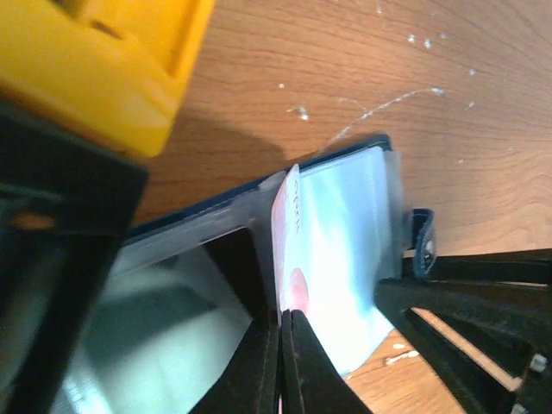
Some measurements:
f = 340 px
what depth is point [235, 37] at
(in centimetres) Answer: 10.9 cm
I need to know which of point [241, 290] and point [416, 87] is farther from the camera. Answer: point [416, 87]
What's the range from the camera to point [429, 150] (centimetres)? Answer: 17.8 cm
